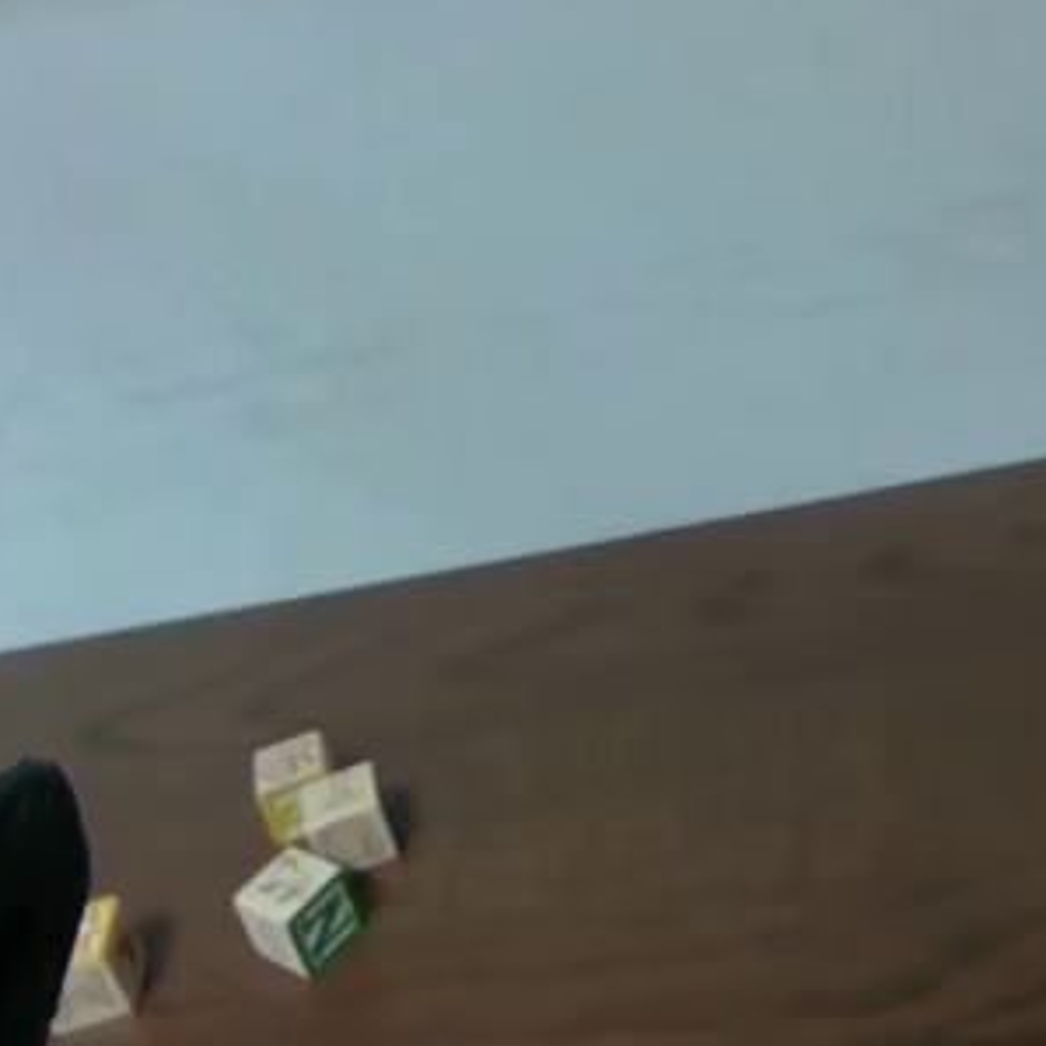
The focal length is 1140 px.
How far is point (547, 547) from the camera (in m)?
0.659
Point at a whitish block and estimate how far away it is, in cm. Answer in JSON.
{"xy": [295, 900], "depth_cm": 40.7}
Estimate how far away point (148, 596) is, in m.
0.673
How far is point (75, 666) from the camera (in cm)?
65.6
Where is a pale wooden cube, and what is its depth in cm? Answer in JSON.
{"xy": [99, 988], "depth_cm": 40.5}
